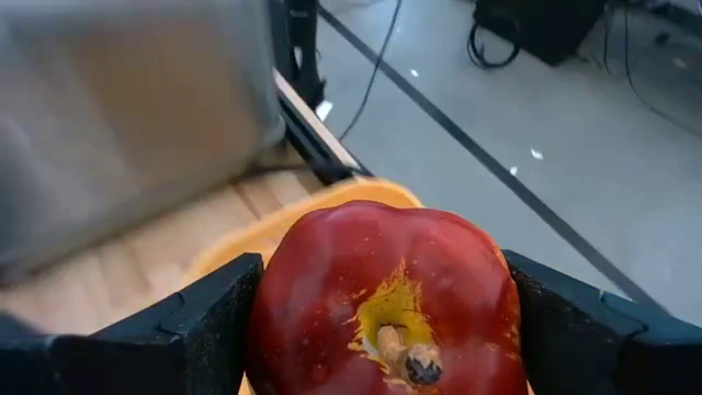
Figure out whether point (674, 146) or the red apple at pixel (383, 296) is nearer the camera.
The red apple at pixel (383, 296).

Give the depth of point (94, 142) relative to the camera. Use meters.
0.210 meters.

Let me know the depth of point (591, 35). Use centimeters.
225.6 centimeters.

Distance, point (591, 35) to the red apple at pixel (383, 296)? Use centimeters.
288.5 centimeters.

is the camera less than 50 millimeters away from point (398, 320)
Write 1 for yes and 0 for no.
0

